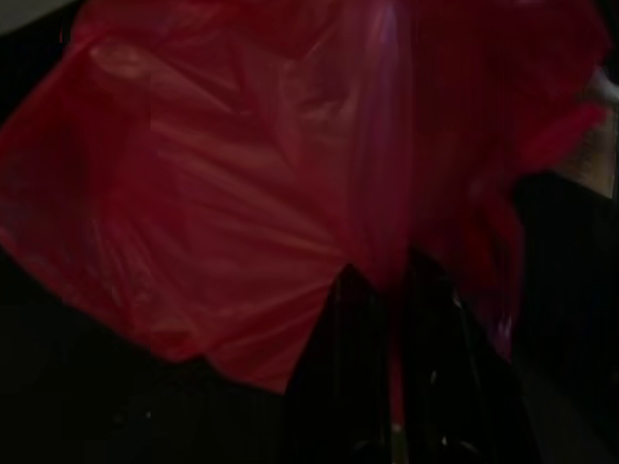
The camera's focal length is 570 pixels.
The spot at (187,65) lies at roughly 12 cm from the camera.
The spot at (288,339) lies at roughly 13 cm from the camera.
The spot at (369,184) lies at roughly 10 cm from the camera.
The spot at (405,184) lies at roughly 10 cm from the camera.
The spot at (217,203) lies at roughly 13 cm from the camera.
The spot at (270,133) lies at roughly 11 cm from the camera.
